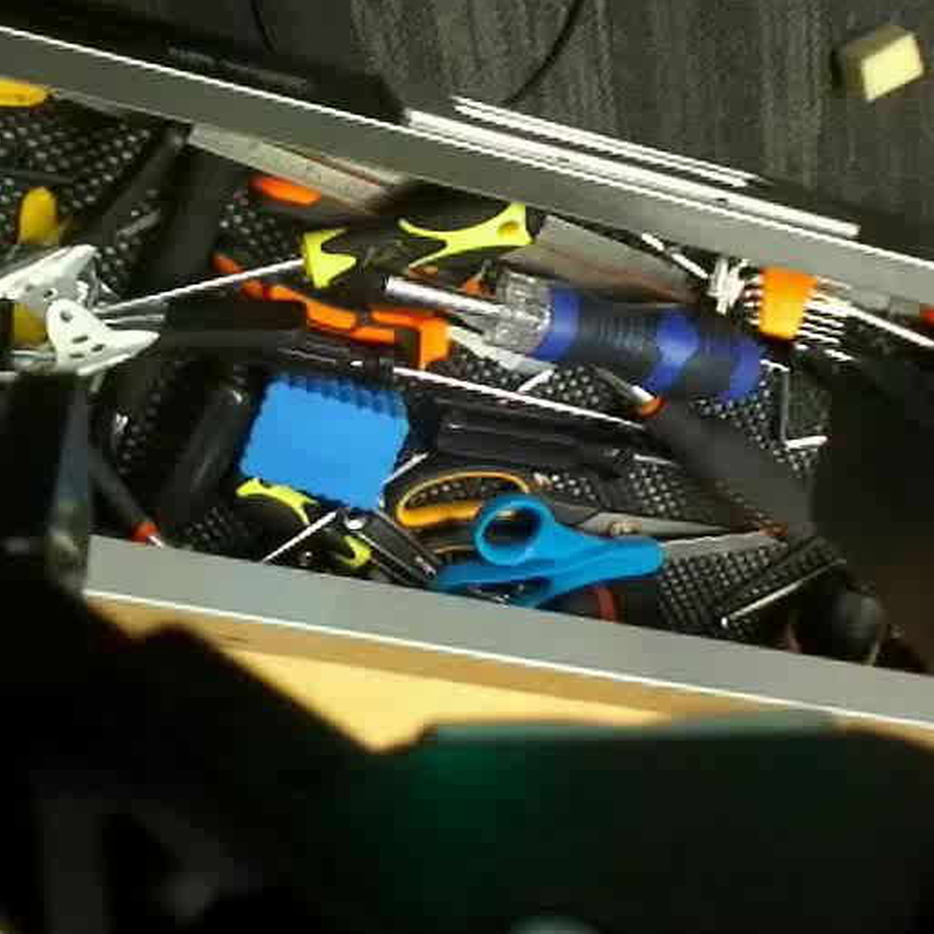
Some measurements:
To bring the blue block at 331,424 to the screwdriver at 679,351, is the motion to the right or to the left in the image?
Right.

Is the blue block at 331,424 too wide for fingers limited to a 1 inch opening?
Yes.

